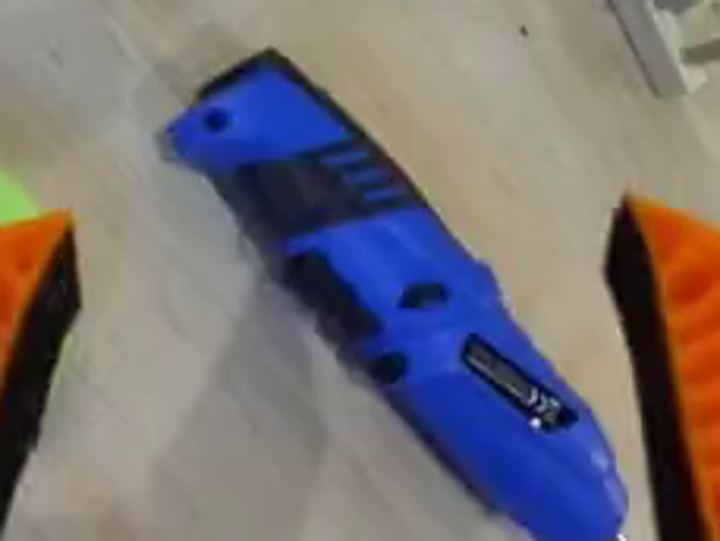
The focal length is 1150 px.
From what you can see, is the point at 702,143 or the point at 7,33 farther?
the point at 702,143

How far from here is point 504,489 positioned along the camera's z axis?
36.9 centimetres

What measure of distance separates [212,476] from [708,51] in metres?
0.254

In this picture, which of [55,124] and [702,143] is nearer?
[55,124]

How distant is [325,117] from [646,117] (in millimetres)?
186

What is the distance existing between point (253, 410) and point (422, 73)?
0.435 feet

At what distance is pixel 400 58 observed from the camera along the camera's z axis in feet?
1.305

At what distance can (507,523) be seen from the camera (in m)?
0.417

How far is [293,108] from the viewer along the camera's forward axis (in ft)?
1.078

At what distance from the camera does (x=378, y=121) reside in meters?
0.391

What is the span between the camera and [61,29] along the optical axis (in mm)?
327

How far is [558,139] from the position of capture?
439mm

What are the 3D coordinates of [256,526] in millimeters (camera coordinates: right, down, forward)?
(-32, 78, 359)

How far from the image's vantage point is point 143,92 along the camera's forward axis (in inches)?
13.45

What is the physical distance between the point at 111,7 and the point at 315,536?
0.578 ft

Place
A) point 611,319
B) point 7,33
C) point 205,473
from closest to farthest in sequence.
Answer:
point 7,33 → point 205,473 → point 611,319

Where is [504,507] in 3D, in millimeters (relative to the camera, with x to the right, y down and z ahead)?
(46, 75, 378)

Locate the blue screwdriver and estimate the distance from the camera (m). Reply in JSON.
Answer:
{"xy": [404, 309], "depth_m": 0.340}
